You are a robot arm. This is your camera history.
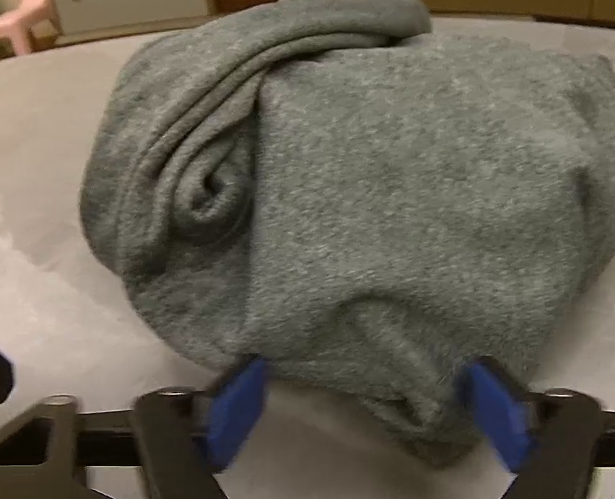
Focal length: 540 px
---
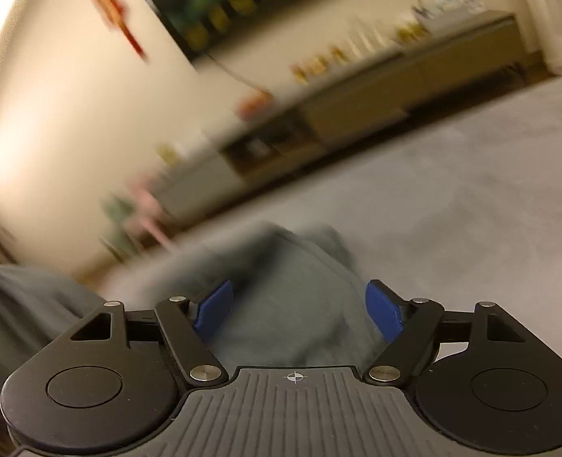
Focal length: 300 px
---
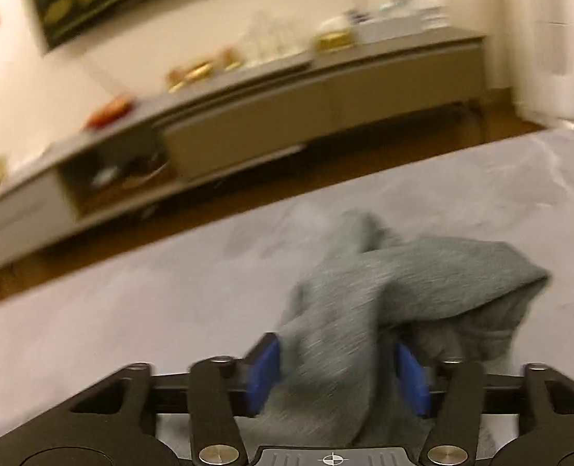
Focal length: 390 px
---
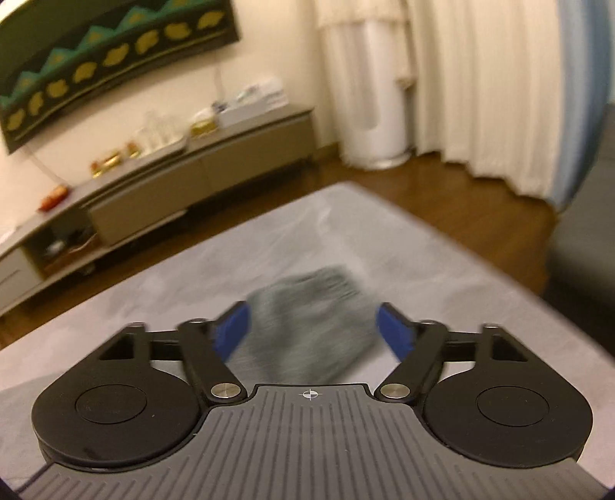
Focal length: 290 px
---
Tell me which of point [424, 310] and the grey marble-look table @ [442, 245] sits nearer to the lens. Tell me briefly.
The closer one is point [424, 310].

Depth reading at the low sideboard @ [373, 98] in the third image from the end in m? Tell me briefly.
Looks like 1.222 metres.

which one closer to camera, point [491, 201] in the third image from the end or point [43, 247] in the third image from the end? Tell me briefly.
Point [491, 201] in the third image from the end is nearer.

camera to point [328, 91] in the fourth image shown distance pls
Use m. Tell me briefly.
About 1.608 metres from the camera.

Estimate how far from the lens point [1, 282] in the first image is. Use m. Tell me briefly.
I'd estimate 0.339 metres.

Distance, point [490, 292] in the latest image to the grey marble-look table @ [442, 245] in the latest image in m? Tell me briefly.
About 0.081 metres apart.

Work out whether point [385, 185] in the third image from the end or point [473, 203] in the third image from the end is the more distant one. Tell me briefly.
Point [385, 185] in the third image from the end is deeper.

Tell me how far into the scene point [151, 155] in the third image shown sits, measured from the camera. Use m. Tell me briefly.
I'd say 1.583 metres.

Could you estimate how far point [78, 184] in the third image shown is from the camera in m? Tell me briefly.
Its depth is about 1.409 metres.

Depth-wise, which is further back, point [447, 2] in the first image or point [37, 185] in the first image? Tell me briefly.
Looks like point [447, 2] in the first image.

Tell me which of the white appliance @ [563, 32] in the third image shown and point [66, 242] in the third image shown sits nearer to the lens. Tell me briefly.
The white appliance @ [563, 32] in the third image shown.

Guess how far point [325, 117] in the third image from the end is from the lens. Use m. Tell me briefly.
Point [325, 117] in the third image from the end sits about 1.328 metres away.

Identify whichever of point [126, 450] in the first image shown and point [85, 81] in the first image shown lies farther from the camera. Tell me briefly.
Point [85, 81] in the first image shown is the more distant one.

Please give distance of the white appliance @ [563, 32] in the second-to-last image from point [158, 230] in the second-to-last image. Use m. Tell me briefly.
Looks like 1.736 metres.

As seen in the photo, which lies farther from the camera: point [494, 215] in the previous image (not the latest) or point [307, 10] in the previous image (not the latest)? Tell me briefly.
That would be point [307, 10] in the previous image (not the latest).

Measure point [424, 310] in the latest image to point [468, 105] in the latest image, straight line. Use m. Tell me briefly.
Close to 1.369 metres.

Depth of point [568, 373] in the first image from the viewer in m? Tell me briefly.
0.223 metres, roughly.

